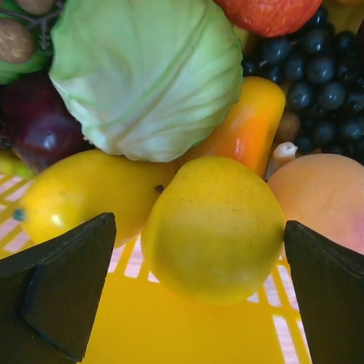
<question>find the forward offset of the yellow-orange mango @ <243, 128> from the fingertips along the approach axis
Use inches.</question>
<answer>Close to 3.0in.</answer>
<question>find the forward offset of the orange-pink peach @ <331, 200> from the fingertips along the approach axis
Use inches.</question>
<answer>Close to 0.7in.</answer>
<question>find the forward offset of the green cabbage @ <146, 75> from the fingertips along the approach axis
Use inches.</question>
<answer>Close to 1.4in.</answer>
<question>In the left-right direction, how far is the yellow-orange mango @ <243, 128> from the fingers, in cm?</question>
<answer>Close to 2.9cm right.</answer>
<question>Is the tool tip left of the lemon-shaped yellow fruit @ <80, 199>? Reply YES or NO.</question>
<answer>NO.</answer>
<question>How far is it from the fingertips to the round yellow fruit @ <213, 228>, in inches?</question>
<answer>0.7in, roughly.</answer>
